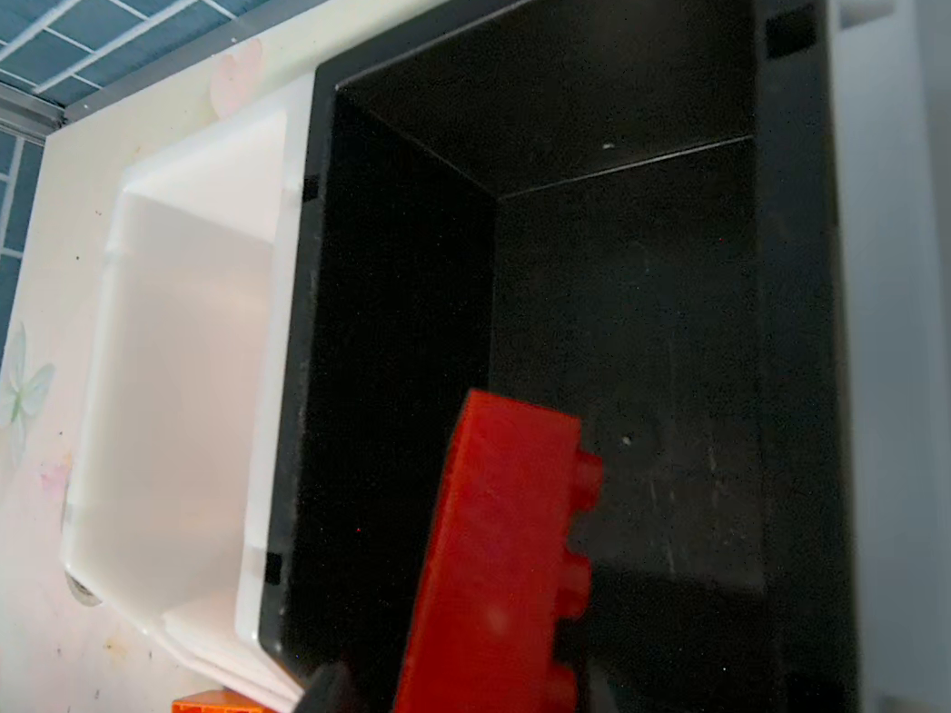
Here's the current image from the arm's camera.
[request] Which way, up or down in the image, would the red brick @ column 496, row 576 have to slide to end up at the black bin @ column 608, row 54?
[A] up [B] down
[reply] A
[request] With the gripper not moving, is it right or left that the black bin @ column 608, row 54 must go in the image to align with it?
[A] right [B] left
[reply] B
[request] Would the gripper's fingertips pass the black bin @ column 608, row 54 on a forward move of 20 centimetres?
[A] No [B] Yes
[reply] B
[request] So to get the red brick @ column 496, row 576 to the black bin @ column 608, row 54, are we moving it closer to the camera or farther from the camera?
[A] farther [B] closer
[reply] A
